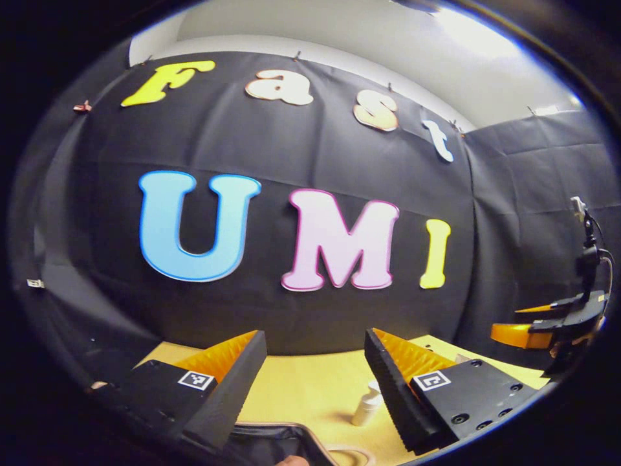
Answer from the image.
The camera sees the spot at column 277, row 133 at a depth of 20.4 inches.
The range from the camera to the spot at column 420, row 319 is 25.7 inches.
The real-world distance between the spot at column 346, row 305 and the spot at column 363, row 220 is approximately 11.1 inches.
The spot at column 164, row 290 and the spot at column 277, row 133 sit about 22.7 inches from each other.
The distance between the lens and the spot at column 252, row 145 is 19.7 inches.
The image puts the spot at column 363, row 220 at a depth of 22.3 inches.
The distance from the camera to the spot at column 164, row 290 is 16.9 inches.
